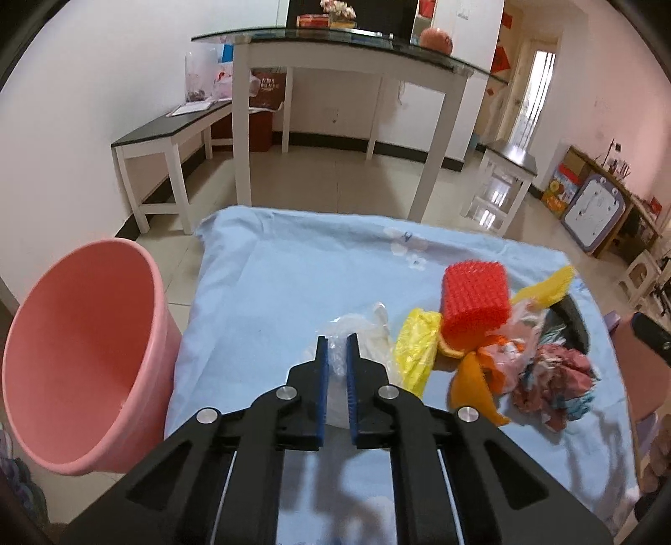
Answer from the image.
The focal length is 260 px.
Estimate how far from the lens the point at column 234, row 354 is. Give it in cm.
16.5cm
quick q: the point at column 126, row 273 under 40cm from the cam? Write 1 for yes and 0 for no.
1
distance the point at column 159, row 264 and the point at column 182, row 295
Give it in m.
0.204m
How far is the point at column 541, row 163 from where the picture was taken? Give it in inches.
72.3in
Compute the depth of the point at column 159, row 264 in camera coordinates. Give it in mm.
820mm
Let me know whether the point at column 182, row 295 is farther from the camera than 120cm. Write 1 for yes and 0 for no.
0
